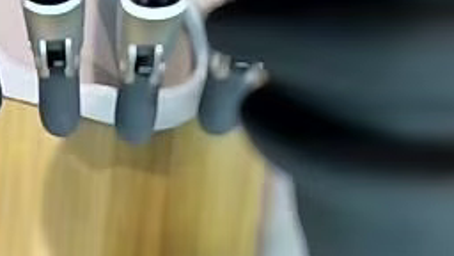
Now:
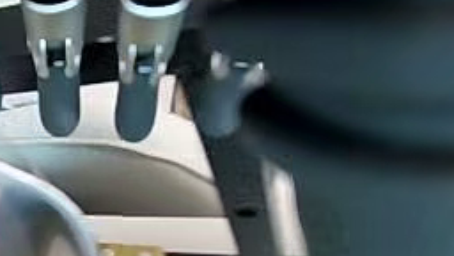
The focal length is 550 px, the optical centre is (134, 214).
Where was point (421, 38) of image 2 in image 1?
on the gripper
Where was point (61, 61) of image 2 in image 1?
on the gripper
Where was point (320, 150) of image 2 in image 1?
on the gripper
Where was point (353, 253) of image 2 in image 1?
on the gripper
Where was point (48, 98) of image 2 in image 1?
on the gripper
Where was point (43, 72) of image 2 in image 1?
on the gripper
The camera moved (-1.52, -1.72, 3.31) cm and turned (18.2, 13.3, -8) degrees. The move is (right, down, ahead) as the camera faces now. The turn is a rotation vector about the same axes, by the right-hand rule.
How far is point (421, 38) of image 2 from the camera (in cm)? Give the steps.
Same point in image 1: it moves with the camera, so can't triangulate
Estimated depth ≈ 4.5 cm
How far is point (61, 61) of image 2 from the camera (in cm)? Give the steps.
Same point in image 1: it moves with the camera, so can't triangulate
Estimated depth ≈ 15.1 cm
